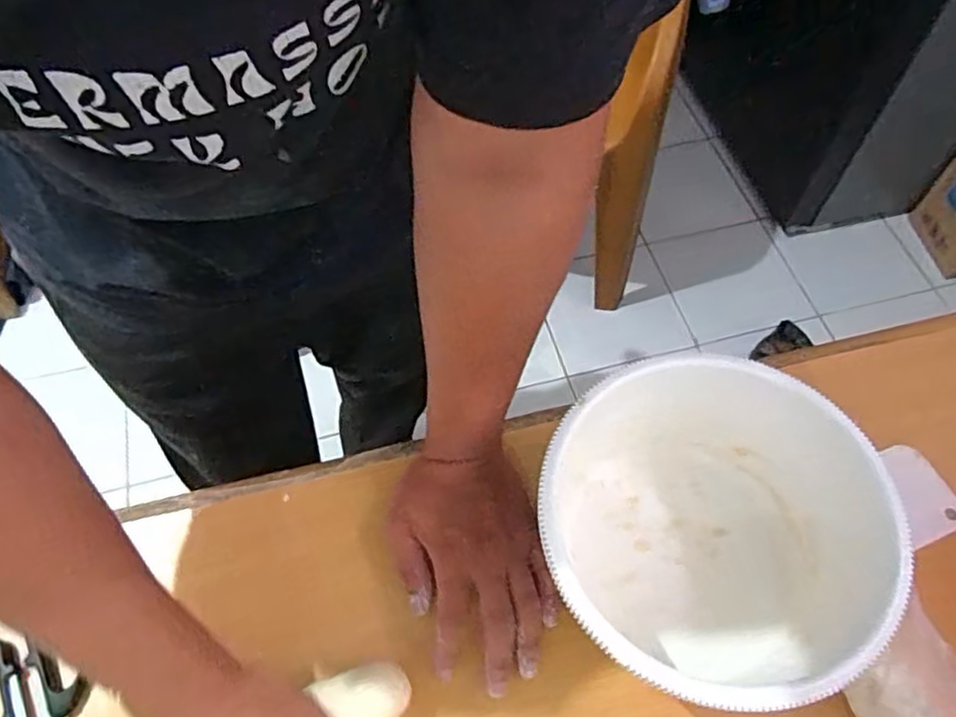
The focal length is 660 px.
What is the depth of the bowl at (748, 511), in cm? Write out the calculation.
Edge pixels: (538, 532), (910, 532)
Actual size ≈ 24.8 cm
Apparent size = 910 - 538 = 372 px
Distance = focal length · actual size / apparent size = 660 · 24.8 / 372 = 44.0 cm
